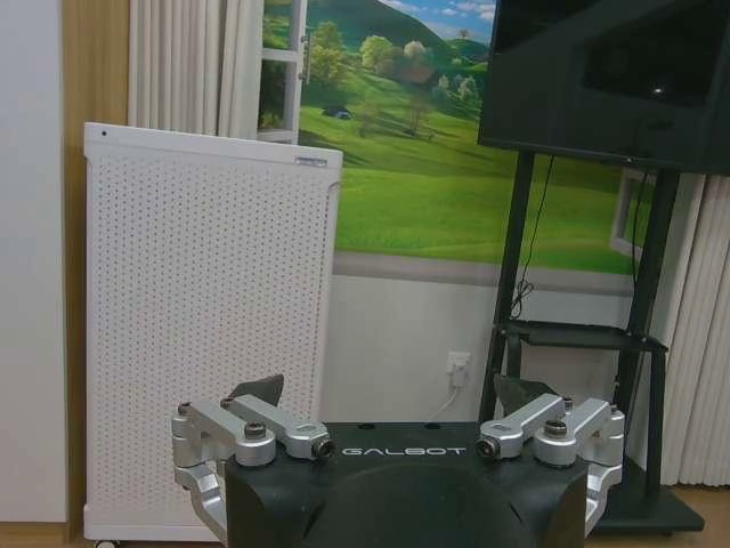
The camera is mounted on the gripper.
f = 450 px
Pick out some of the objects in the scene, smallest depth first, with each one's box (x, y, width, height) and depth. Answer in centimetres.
white perforated panel: [86, 124, 254, 408], 103.4 cm
white curtain: [128, 0, 135, 139], 129.4 cm
black flat-screen television: [479, 0, 251, 174], 132.0 cm
black TV stand: [479, 151, 225, 382], 144.5 cm
green landscape mural: [265, 0, 366, 274], 150.4 cm
white curtain: [663, 177, 67, 308], 165.3 cm
white power plug: [446, 352, 25, 36], 168.5 cm
white wall socket: [446, 350, 25, 23], 168.8 cm

